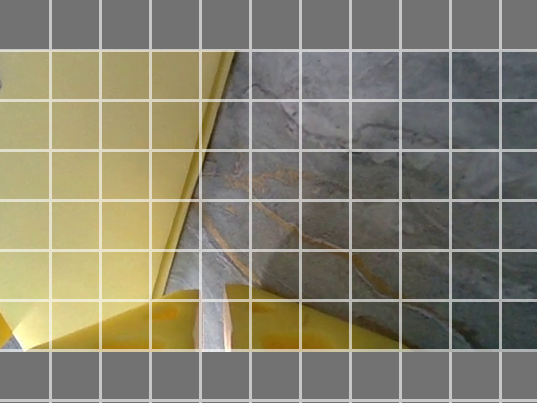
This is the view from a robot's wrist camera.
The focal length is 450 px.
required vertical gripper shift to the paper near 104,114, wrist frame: Up 0.035 m.
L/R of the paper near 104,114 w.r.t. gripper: Left.
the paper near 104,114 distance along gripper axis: 0.021 m.
